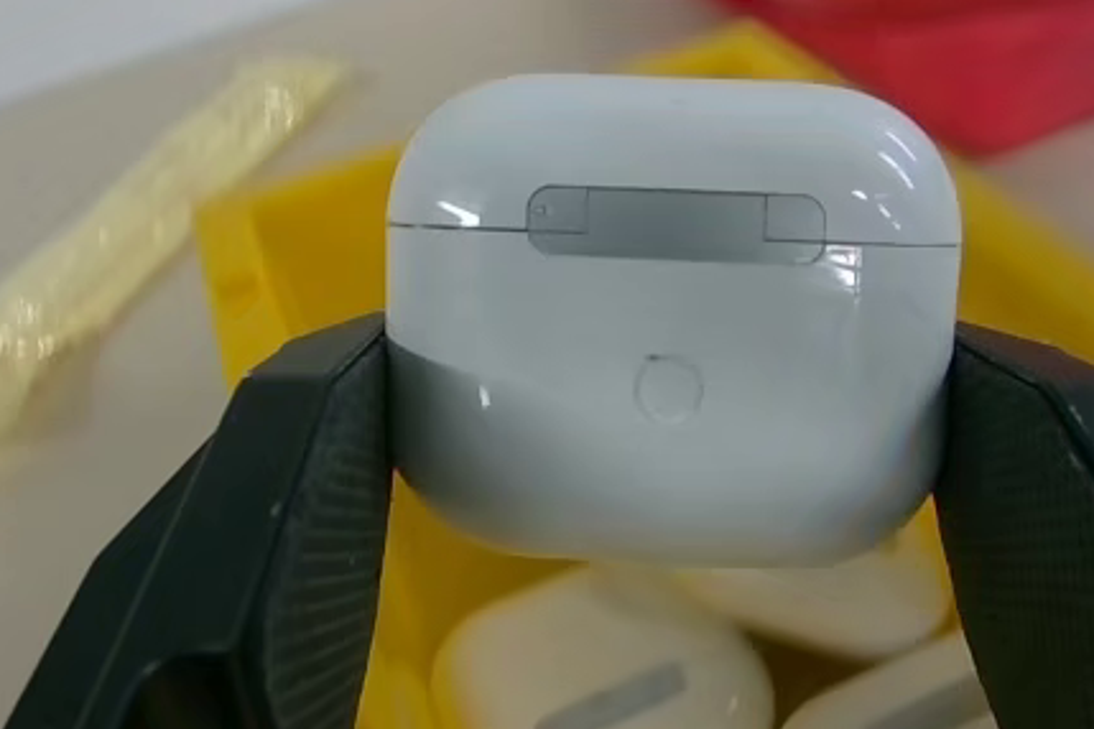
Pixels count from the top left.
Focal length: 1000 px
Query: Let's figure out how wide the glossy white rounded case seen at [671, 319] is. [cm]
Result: 5.1
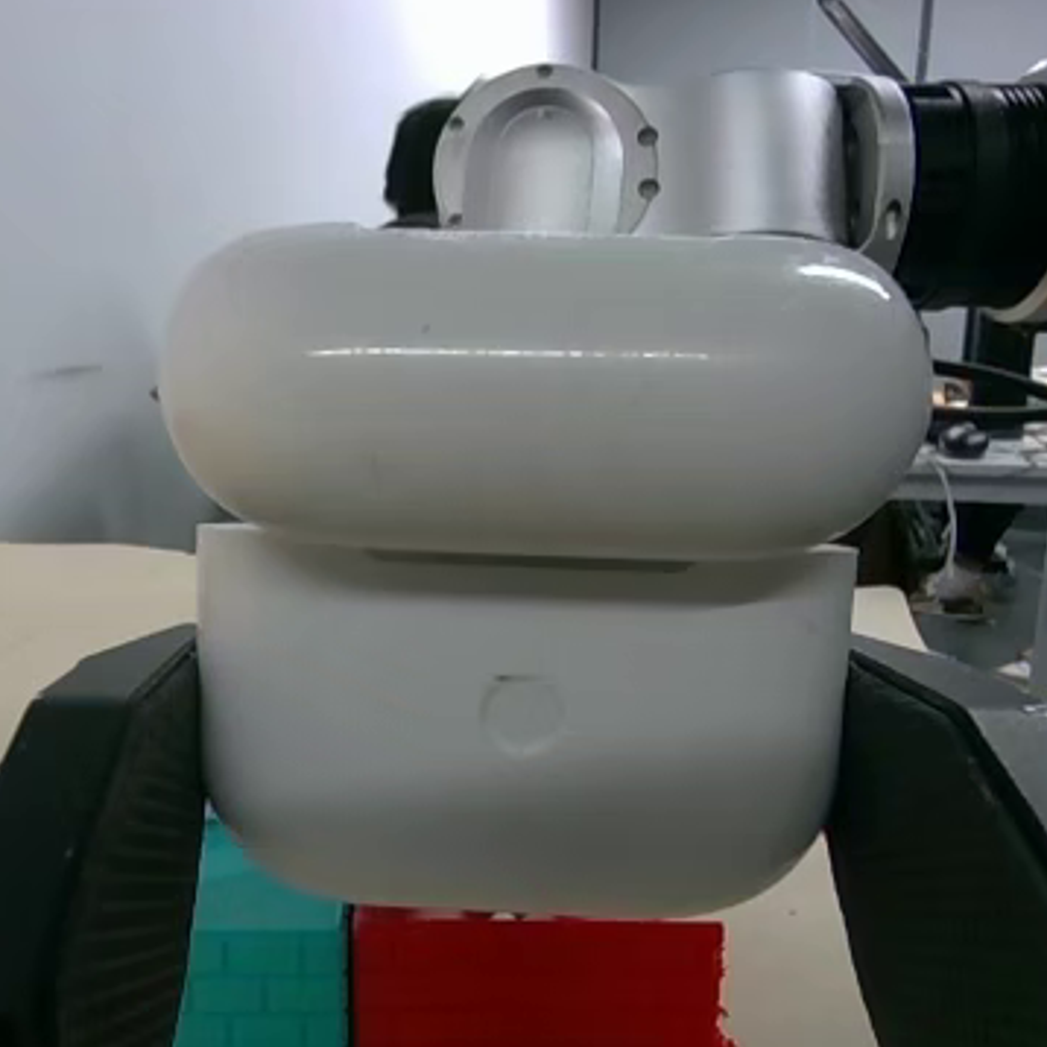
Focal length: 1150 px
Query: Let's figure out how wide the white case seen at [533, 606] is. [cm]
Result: 2.7
